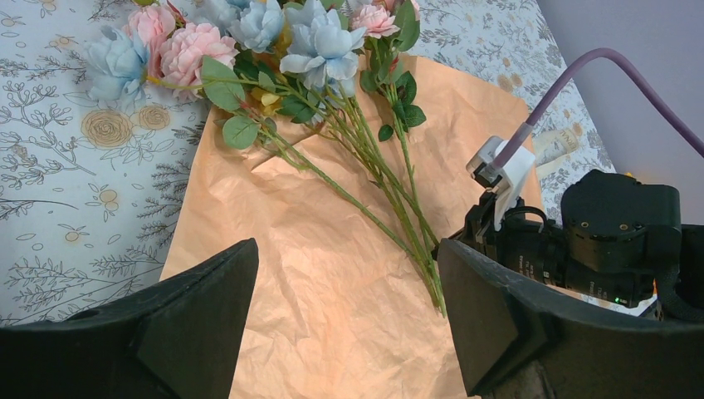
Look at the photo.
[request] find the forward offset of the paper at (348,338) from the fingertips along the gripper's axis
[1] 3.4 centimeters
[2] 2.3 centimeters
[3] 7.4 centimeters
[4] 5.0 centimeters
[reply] 4
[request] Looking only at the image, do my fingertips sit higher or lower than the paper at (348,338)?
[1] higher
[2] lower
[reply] 1
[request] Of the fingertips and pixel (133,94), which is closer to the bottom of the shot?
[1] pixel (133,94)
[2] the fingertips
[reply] 2
